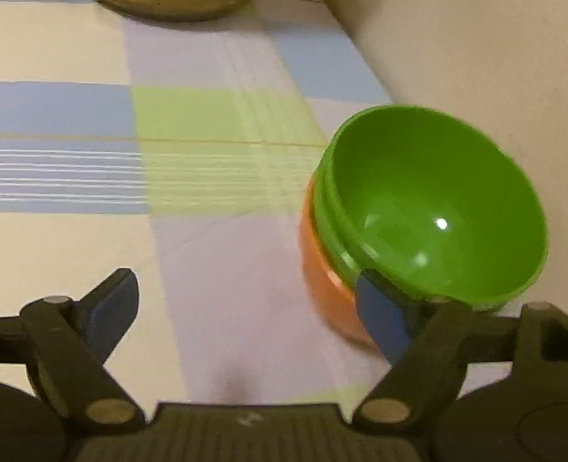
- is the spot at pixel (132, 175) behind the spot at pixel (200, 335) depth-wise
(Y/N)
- Y
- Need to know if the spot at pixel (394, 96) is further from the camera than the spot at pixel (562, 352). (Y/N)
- Y
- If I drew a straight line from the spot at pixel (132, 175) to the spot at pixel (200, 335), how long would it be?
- Around 5.6 inches, point to point.
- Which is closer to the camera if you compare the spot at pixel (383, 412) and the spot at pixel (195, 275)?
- The closer one is the spot at pixel (383, 412).
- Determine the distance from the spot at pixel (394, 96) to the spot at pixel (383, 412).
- Somewhere around 20.7 inches.
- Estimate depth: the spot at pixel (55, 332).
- Its depth is about 3.3 inches.
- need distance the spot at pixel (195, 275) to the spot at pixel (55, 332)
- Looks like 9.6 inches.
